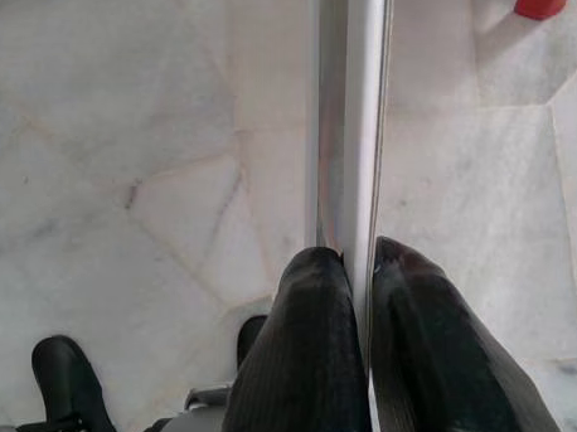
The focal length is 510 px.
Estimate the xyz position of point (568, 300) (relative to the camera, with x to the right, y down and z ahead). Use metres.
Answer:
(0.366, 0.110, 0.652)

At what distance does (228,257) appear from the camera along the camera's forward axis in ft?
2.233

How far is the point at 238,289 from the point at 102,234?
20.3 cm

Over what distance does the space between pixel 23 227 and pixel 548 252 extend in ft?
2.346

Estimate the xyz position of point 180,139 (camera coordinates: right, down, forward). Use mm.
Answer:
(-146, -104, 694)

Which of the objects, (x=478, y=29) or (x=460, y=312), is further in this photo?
(x=478, y=29)

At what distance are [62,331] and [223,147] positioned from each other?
33.8 cm

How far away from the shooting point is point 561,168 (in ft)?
2.174

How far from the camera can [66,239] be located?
27.69 inches

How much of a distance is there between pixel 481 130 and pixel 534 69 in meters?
0.106

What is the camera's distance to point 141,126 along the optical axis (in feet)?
2.296

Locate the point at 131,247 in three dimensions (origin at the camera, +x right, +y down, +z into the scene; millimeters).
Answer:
(-214, 44, 694)

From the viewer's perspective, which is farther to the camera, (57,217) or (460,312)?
(57,217)

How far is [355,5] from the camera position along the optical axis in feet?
0.252

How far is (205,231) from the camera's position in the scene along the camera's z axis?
2.247 ft

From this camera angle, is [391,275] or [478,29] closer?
[391,275]

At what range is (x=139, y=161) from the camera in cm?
69.8

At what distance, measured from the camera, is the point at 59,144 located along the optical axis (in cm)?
71.1

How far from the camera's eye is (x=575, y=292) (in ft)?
2.145

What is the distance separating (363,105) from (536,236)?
0.661 m

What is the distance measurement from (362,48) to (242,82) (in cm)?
63.4
